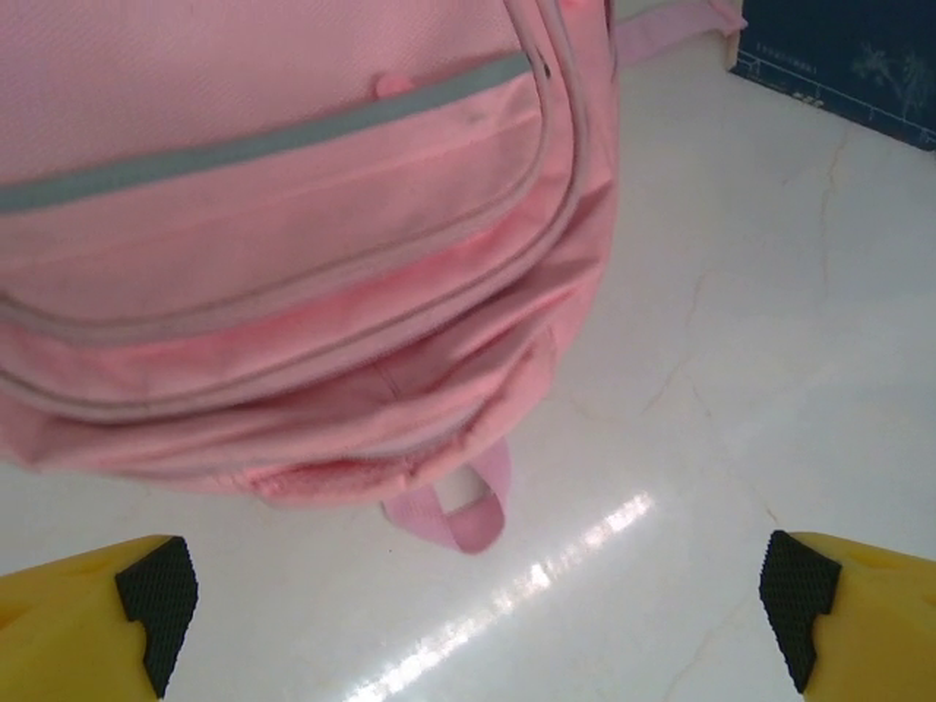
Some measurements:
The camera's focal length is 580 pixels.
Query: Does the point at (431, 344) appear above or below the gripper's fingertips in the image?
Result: above
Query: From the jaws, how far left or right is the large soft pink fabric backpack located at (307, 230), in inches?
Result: 2.4 left
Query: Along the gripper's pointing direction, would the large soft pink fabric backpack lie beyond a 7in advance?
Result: no
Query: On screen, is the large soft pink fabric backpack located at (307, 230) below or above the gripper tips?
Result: above
